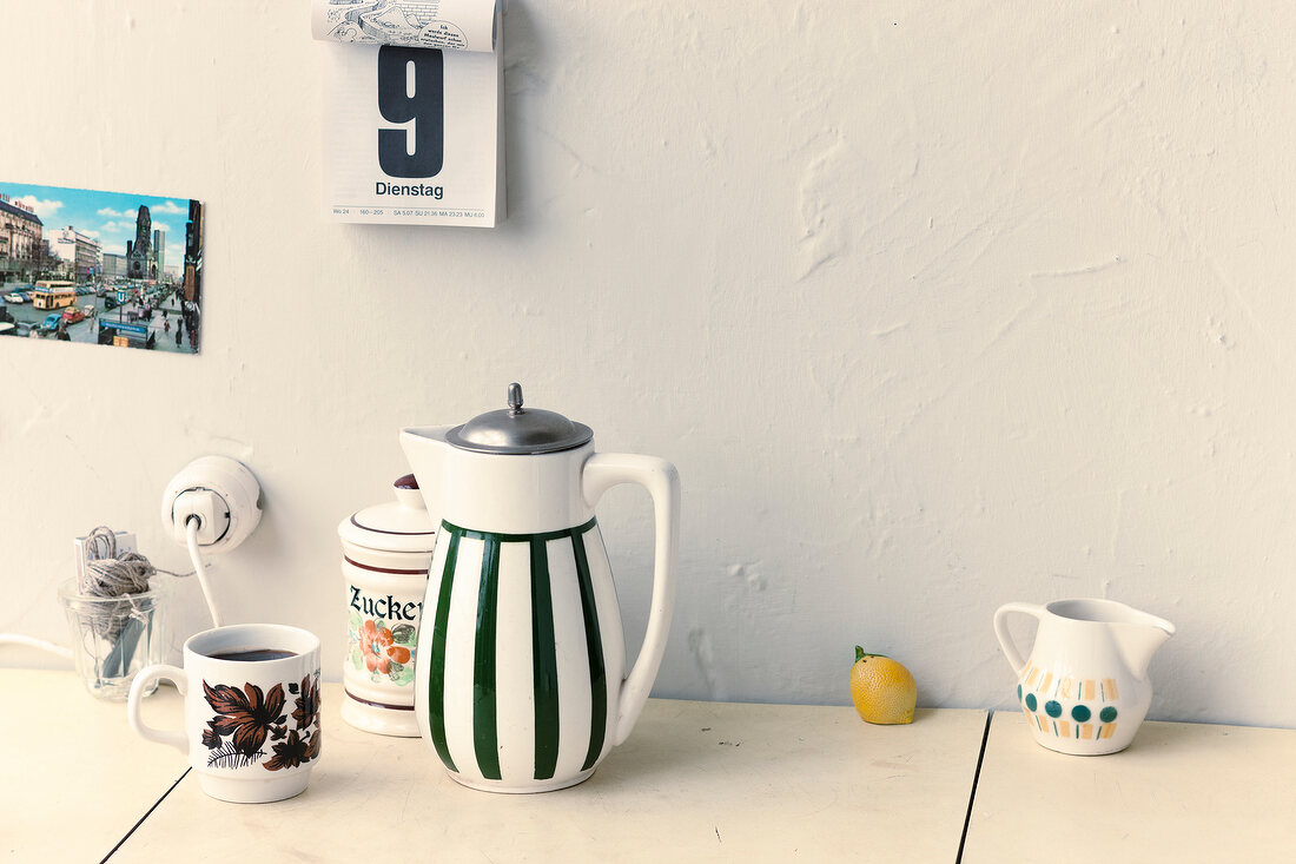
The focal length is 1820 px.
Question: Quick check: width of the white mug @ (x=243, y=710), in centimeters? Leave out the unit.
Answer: 11.4

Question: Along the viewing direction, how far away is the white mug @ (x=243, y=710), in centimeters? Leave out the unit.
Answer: 114.4

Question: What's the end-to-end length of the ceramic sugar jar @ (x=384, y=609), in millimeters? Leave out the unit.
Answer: 175

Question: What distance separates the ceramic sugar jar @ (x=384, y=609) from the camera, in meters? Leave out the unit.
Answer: 1.255

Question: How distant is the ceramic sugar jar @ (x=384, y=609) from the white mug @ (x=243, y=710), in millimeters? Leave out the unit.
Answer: 143

